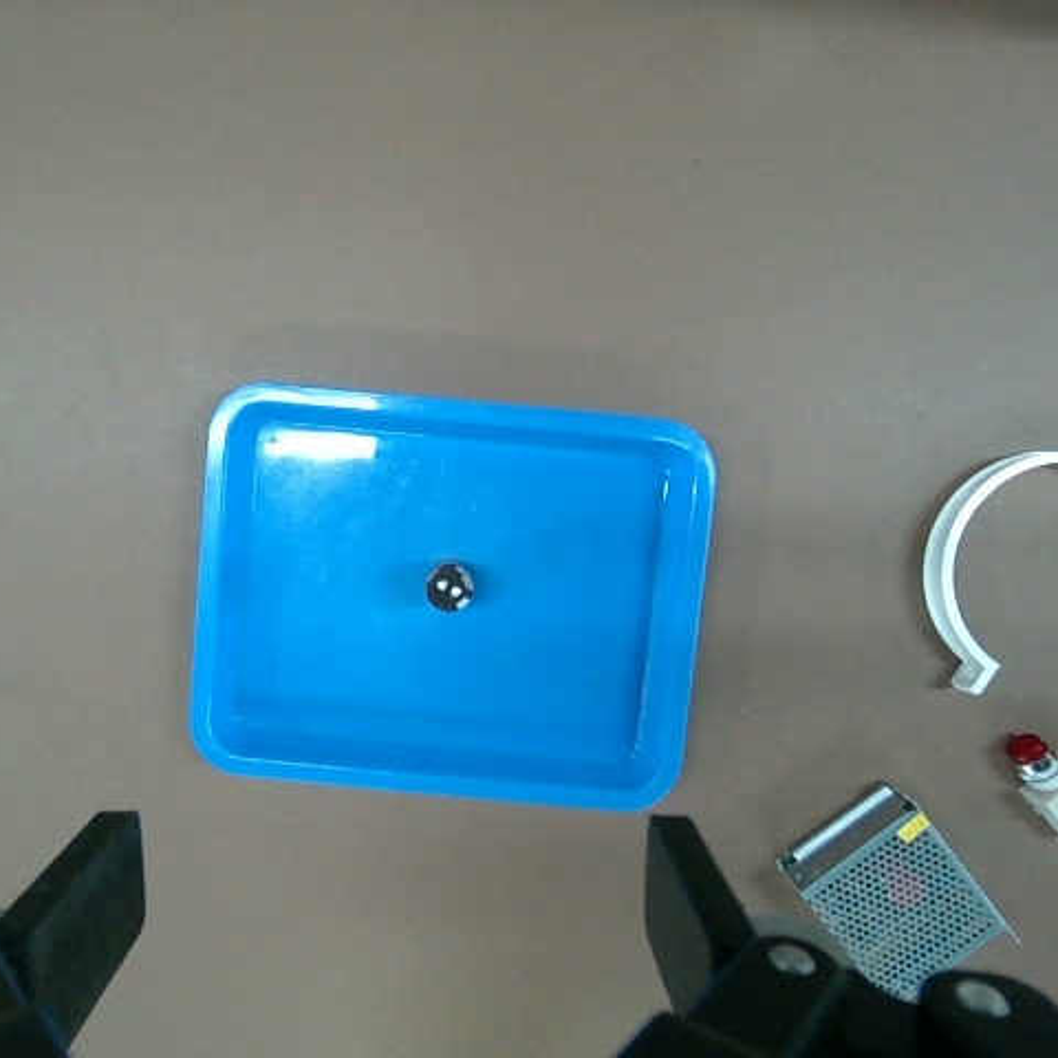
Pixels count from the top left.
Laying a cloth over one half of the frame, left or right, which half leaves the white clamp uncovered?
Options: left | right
left
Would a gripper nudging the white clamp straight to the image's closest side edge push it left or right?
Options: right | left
right
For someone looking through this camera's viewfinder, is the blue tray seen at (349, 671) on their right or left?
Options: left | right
left
